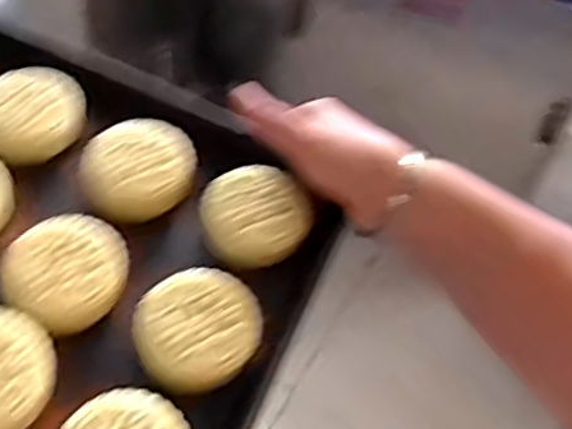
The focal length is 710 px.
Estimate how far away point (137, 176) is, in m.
0.494
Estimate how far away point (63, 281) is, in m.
0.435
